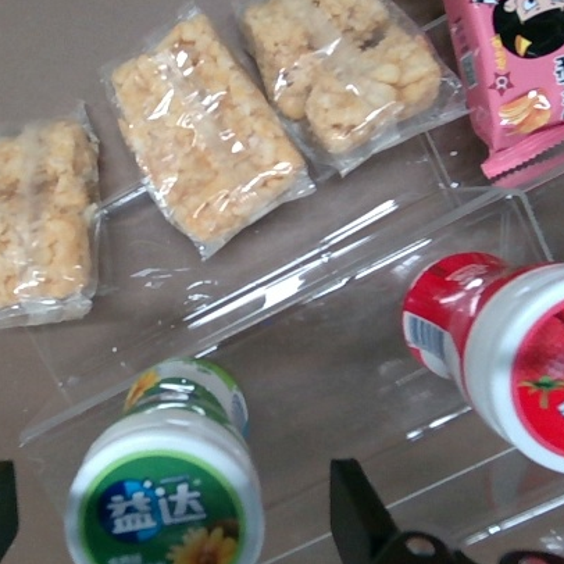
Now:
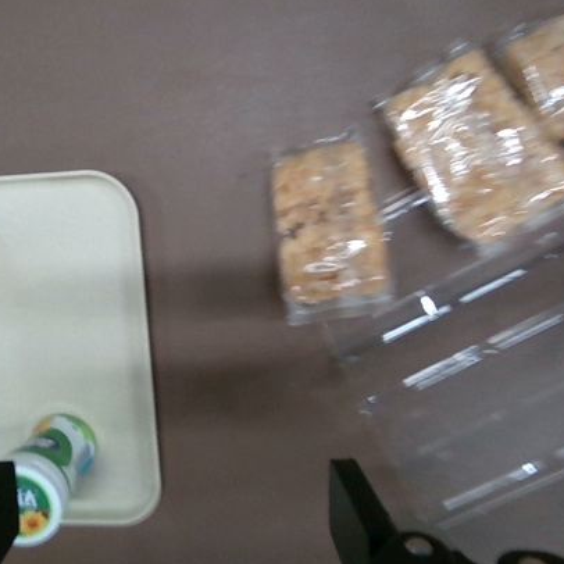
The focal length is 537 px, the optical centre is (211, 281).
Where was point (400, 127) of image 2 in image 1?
[120, 101]
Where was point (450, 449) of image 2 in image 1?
hidden
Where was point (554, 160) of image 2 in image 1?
[270, 139]
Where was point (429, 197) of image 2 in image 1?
[148, 185]
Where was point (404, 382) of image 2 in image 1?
hidden
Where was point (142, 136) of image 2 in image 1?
out of view
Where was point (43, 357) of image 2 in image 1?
out of view
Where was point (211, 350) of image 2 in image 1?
out of view
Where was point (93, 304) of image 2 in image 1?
out of view
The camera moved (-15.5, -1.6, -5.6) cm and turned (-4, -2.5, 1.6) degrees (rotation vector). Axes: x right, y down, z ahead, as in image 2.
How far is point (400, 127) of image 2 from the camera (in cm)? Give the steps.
In image 1: (120, 101)
Lens distortion: small
Without the rotation = (120, 101) rotated by (4, 2.5, -1.6) degrees = (136, 62)
Disparity in x = 136 - 400 = -264 px
Pixels from centre = 136 - 211 = -75 px
Depth = (focal length * move right - pixels from centre * move ahead) / disparity = (537 * (-15.5) - (-75) * (-5.6)) / (-264) = (-8323.5 - 420) / (-264) = -8743.5 / (-264) = 33.1 cm
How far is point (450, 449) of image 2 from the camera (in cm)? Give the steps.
In image 1: hidden, so can't triangulate
Estimated depth: about 38.5 cm
